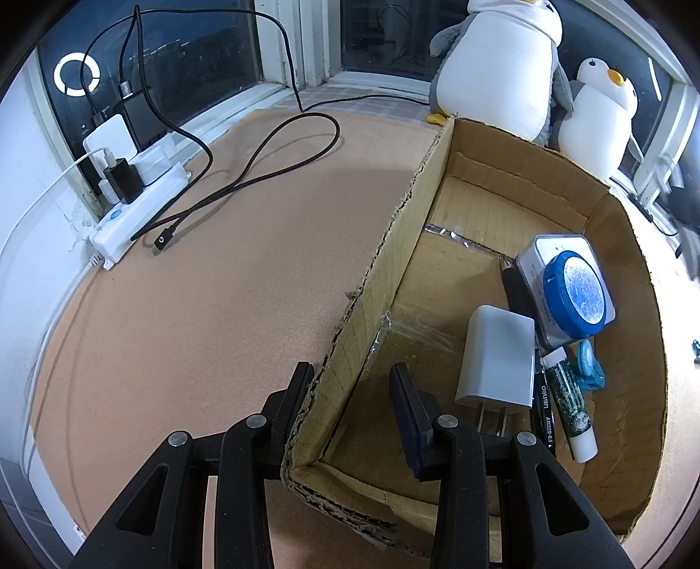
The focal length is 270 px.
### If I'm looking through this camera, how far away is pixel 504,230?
7.2 inches

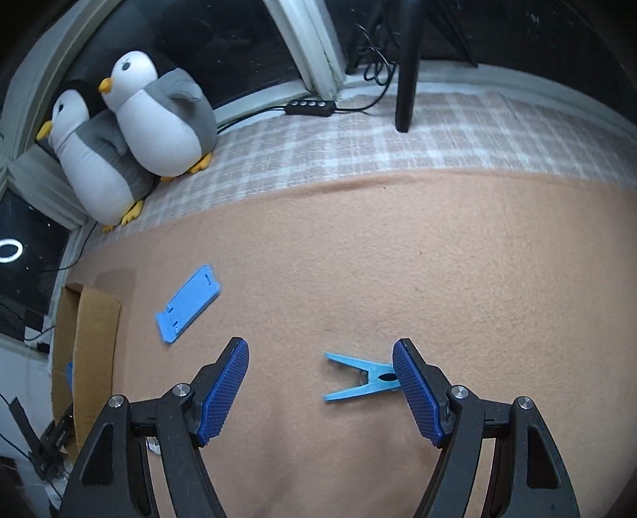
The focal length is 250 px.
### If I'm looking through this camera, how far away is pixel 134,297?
9.5 inches

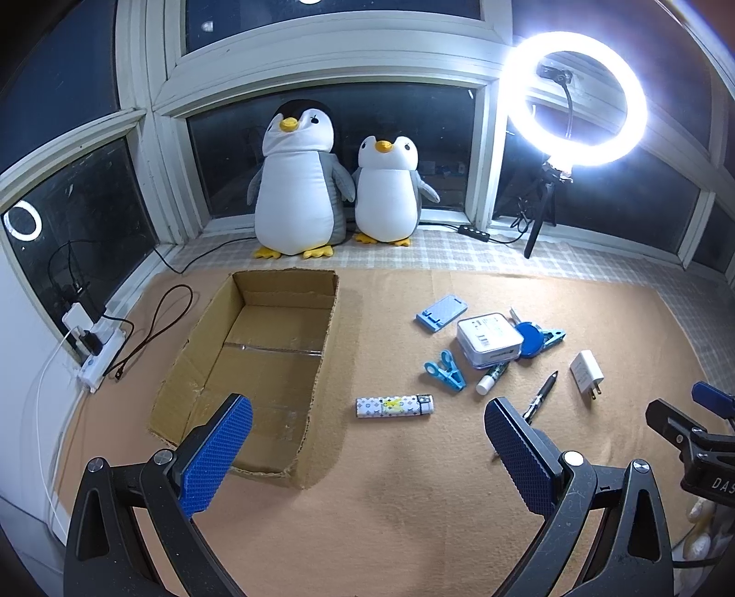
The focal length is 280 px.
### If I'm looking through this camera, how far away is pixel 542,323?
14.8 inches

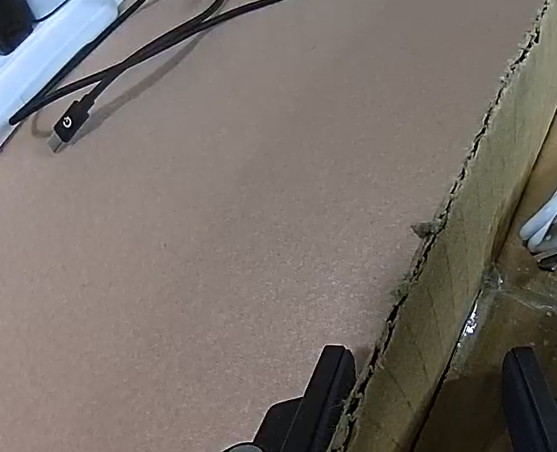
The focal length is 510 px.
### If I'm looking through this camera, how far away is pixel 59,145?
8.7 inches

